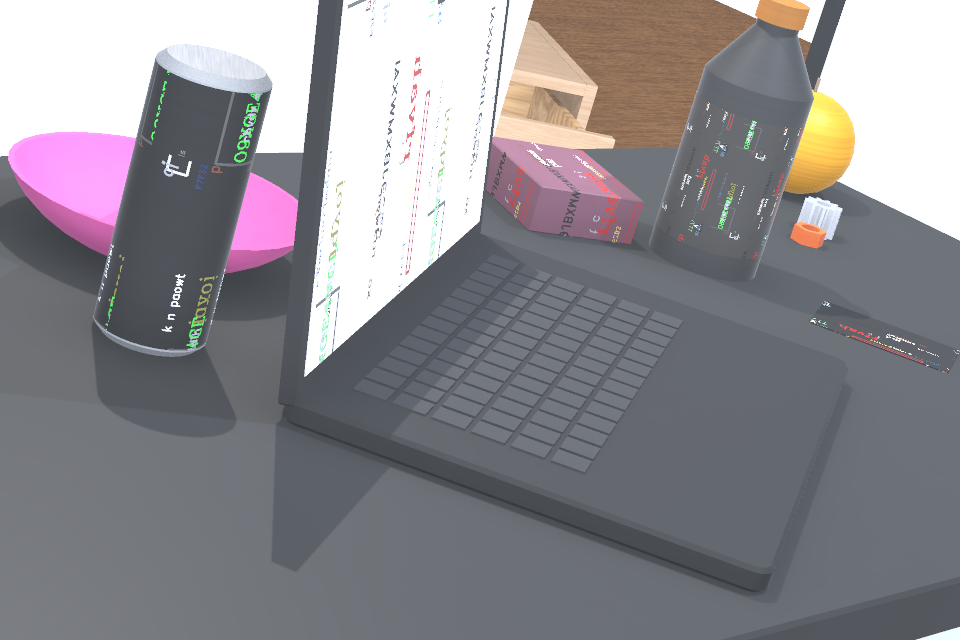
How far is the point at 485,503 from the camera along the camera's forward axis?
1.045m

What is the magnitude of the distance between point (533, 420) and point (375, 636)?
0.775 ft

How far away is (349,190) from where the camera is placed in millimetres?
1082

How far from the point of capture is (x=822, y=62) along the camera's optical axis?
4229 mm

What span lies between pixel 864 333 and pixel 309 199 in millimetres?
504

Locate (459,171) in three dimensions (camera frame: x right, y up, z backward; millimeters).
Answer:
(-11, 79, -1290)

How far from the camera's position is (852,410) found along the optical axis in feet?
4.264

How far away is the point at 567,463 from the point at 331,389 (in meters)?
0.110

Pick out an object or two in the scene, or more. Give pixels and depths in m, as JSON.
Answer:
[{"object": "nut", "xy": [808, 235], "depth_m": 1.585}, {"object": "laptop", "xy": [517, 325], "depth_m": 1.236}]

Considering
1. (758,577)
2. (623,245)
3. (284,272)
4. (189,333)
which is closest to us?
(758,577)

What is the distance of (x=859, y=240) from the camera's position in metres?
1.640

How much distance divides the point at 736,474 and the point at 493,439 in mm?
123

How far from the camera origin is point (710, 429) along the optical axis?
1175 mm

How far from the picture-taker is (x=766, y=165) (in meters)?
1.439

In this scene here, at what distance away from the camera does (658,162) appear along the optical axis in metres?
1.687

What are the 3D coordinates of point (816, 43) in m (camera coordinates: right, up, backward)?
(0.587, 0.482, -4.235)

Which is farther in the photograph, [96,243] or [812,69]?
[812,69]

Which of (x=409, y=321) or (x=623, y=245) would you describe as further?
(x=623, y=245)
